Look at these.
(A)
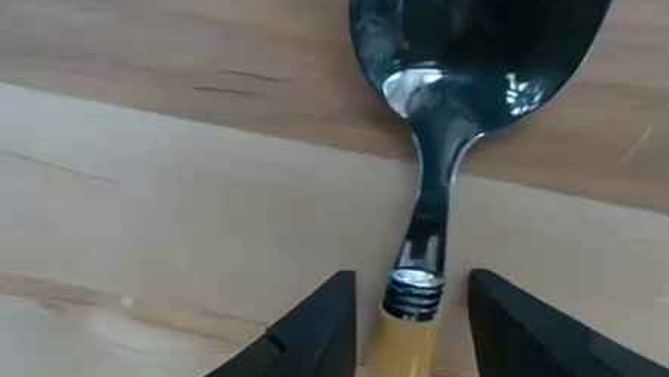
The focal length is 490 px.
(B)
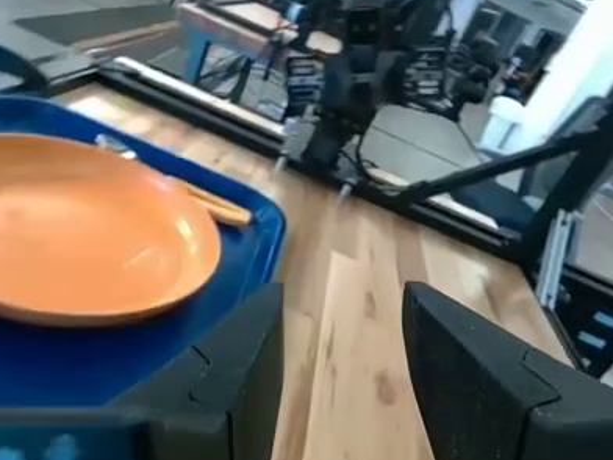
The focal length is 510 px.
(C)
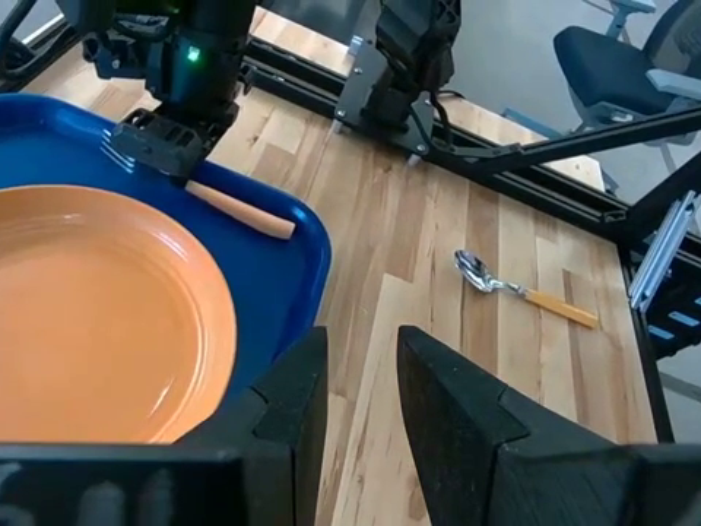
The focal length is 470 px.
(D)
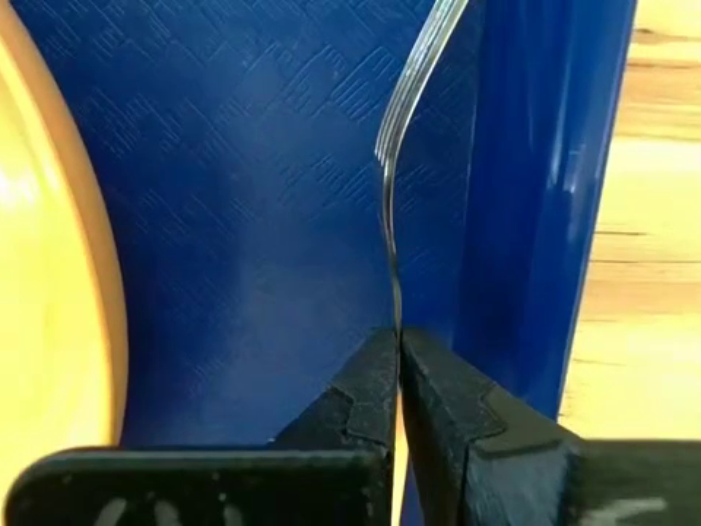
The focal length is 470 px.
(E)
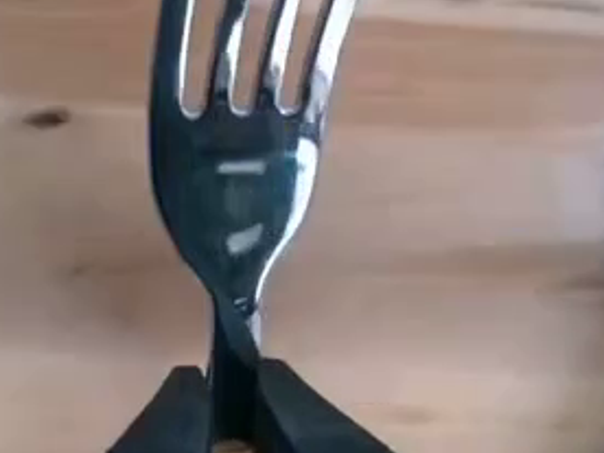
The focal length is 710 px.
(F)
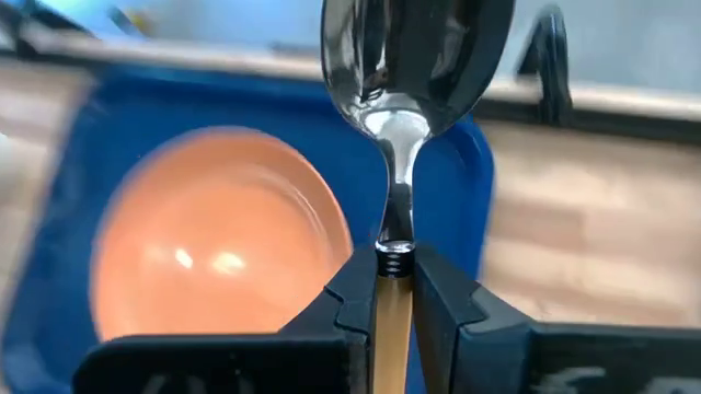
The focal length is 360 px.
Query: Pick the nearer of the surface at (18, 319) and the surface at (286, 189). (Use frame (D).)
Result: surface at (286, 189)
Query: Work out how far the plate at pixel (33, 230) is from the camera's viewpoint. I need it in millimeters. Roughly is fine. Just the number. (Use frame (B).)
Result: 412
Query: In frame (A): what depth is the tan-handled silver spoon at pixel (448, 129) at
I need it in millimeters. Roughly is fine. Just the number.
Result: 90
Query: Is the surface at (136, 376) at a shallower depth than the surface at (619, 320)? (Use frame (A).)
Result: no
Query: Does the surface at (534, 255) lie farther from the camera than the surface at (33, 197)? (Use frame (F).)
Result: no
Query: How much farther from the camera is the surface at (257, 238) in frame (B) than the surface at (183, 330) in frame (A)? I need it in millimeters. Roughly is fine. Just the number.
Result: 446
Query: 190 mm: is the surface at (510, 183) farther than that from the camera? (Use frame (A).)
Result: no
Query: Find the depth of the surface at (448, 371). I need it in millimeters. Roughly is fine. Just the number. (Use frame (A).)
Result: 115
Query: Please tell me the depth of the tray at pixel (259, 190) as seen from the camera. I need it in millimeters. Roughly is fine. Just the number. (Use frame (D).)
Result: 118
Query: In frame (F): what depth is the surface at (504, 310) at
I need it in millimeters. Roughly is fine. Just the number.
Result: 65
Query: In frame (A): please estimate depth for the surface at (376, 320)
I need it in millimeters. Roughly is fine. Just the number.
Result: 111
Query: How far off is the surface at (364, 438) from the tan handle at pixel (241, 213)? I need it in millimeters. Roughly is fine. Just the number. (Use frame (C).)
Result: 236
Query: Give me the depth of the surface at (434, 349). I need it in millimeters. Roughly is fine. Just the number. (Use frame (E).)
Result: 144
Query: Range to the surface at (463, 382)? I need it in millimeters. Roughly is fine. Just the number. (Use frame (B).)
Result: 77
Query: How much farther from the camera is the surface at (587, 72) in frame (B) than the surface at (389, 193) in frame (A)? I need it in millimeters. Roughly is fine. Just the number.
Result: 3769
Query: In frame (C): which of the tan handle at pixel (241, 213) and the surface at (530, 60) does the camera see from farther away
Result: surface at (530, 60)
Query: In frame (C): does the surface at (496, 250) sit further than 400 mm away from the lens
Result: yes
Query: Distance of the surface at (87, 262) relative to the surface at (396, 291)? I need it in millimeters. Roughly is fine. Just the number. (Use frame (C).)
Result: 285
